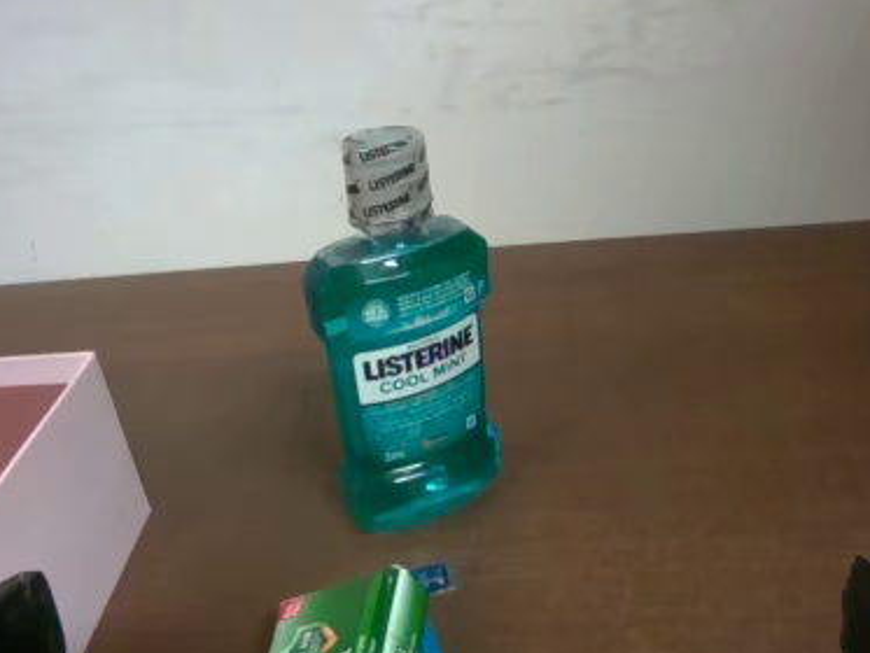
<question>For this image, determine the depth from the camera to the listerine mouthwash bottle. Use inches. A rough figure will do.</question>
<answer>The listerine mouthwash bottle sits about 11 inches away.</answer>
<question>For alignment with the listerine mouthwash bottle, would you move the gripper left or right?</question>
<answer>Left for the listerine mouthwash bottle.</answer>
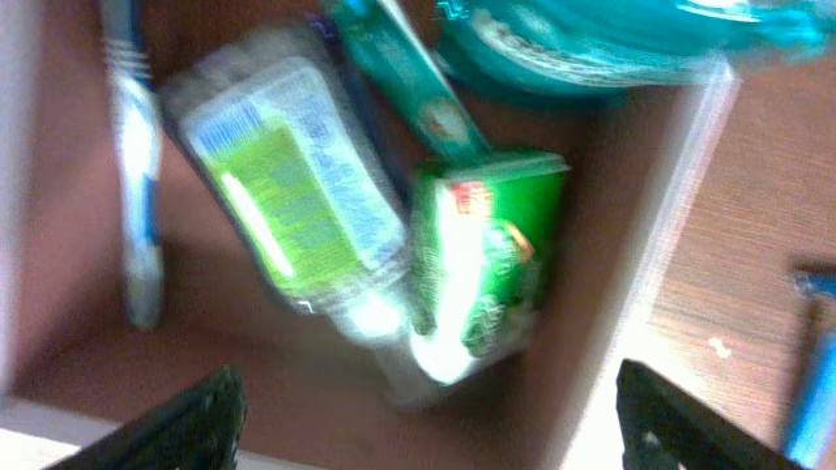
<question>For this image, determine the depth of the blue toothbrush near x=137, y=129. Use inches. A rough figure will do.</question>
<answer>The blue toothbrush near x=137, y=129 sits about 6 inches away.</answer>
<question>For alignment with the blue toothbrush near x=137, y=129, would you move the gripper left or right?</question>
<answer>Left for the blue toothbrush near x=137, y=129.</answer>
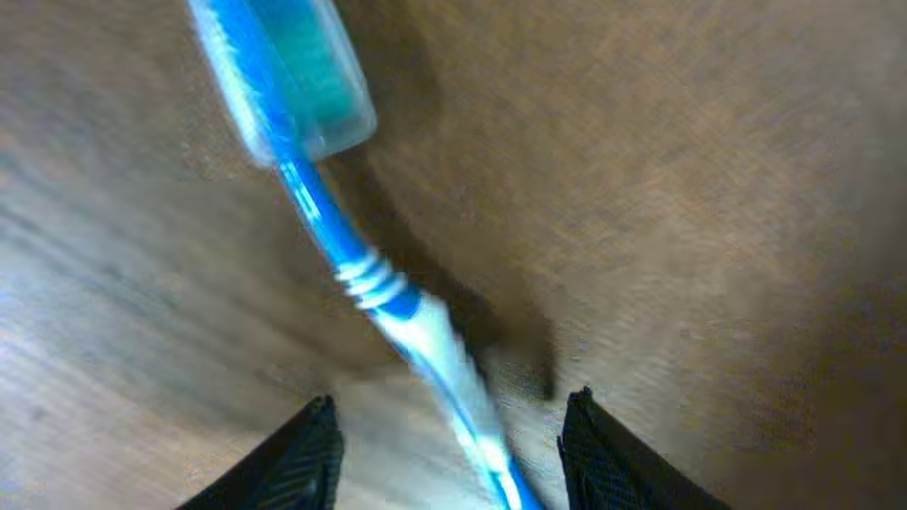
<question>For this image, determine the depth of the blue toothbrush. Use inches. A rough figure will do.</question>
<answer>The blue toothbrush sits about 3 inches away.</answer>
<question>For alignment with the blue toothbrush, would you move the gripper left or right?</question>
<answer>Left for the blue toothbrush.</answer>
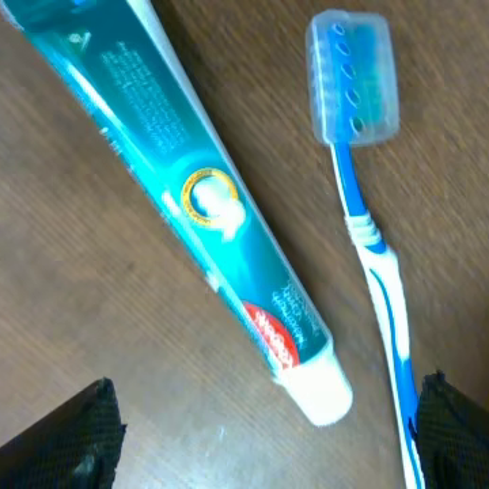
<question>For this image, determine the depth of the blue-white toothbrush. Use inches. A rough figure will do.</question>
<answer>The blue-white toothbrush sits about 5 inches away.</answer>
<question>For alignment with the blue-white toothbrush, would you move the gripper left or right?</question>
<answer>Right for the blue-white toothbrush.</answer>
